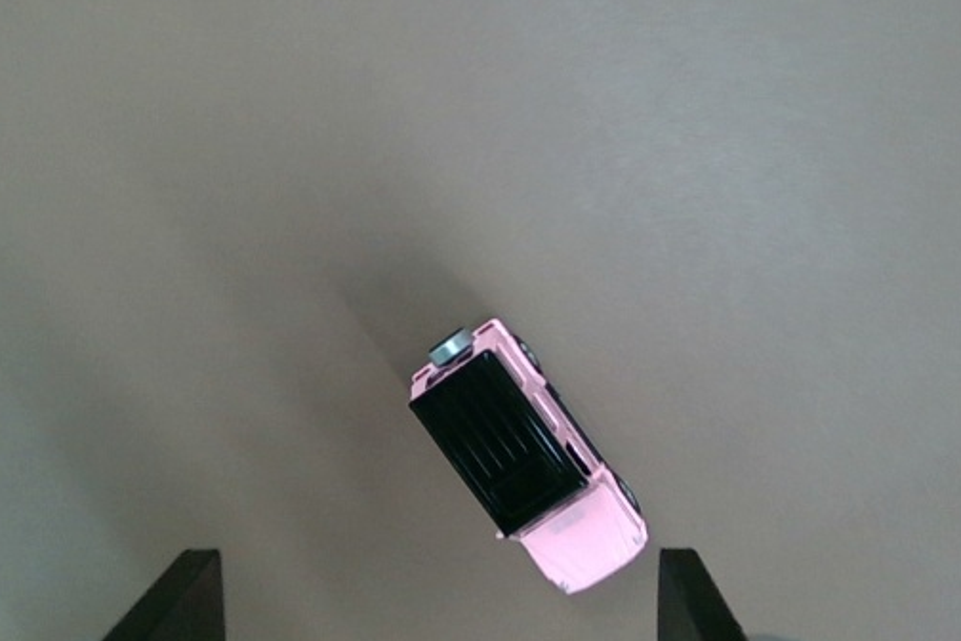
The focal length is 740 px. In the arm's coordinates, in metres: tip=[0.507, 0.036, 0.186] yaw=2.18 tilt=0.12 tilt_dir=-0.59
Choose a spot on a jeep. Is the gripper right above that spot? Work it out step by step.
Jeep: at (525, 456)
Spot straight below the gripper: (499, 391)
Offset right in the picture ≈ 0.010 m
Offset up in the picture ≈ -0.028 m
Picture right, in the arm's axes = (cos(yaw), sin(yaw)) = (cos(2.18), sin(2.18)) = (-0.572, 0.820)
Picture up, in the arm's axes = (-sin(yaw), cos(yaw)) = (-0.820, -0.572)
Move = offset right · picture right + offset up · picture up = 0.010 · (-0.572, 0.820) + (-0.028) · (-0.820, -0.572) = (0.017, 0.024) m
New position = tip + move = (0.507, 0.036) + (0.017, 0.024) = (0.524, 0.060) m
Distance to move = √(0.017² + 0.024²) = 0.029 m
Lined up (within 0.02 m)? 0.029 ≥ 0.02, so no
